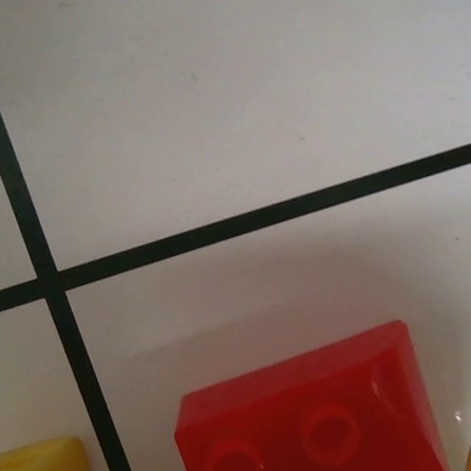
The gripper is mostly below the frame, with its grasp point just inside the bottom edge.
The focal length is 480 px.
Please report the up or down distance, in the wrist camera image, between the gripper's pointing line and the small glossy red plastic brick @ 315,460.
1.2 cm up
